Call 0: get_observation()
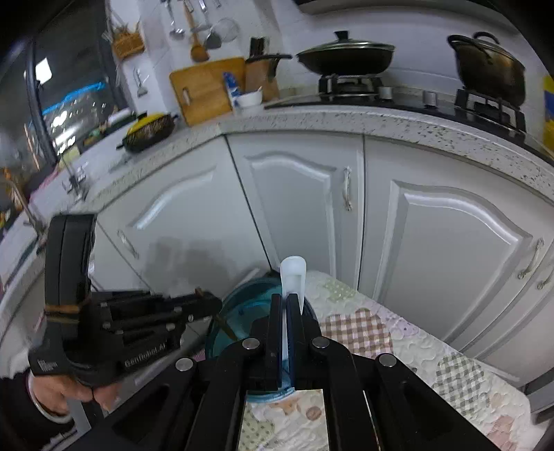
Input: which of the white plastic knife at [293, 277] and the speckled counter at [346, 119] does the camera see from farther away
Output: speckled counter
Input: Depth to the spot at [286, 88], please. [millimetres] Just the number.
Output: 848
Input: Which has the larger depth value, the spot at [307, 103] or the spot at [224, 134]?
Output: spot at [224, 134]
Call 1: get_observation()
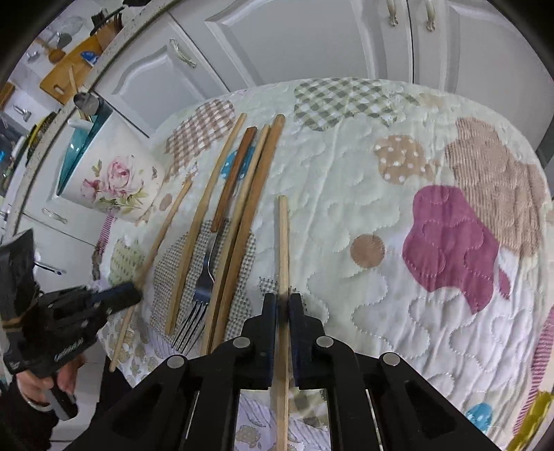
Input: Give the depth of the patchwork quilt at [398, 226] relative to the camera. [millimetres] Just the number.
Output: 119
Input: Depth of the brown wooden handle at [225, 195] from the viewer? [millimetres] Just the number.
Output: 169
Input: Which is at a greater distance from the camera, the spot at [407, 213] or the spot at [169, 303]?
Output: spot at [169, 303]
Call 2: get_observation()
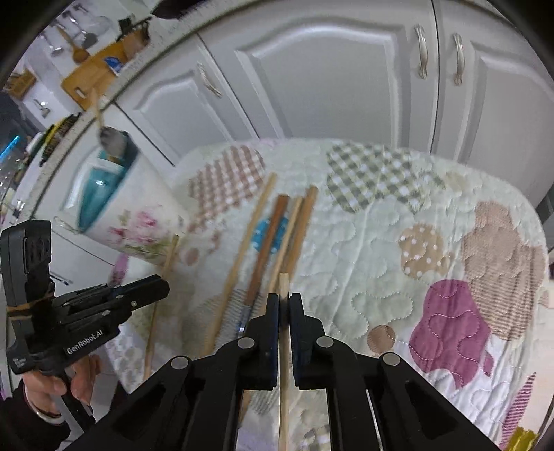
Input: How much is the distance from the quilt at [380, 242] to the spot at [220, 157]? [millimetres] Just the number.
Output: 258
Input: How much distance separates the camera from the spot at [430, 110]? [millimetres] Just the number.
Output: 279
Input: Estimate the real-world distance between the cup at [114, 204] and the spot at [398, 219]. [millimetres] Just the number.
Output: 258
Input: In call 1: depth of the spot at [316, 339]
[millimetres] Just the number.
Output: 80
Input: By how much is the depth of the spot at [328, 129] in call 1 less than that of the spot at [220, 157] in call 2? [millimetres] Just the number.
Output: 138
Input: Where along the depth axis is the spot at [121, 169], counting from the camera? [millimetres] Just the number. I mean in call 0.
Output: 514
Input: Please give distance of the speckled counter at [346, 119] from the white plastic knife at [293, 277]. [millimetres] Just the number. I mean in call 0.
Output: 330
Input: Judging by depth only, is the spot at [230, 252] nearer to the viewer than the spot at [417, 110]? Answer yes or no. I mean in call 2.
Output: yes
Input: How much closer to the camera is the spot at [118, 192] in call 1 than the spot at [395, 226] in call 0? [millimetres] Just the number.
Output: 238
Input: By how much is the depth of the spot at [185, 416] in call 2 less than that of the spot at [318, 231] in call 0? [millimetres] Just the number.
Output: 569
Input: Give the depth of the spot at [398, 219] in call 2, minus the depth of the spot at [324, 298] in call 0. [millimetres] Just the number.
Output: -186
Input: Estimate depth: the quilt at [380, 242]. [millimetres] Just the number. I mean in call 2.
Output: 165
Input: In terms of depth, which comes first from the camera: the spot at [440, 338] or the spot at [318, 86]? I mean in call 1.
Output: spot at [440, 338]
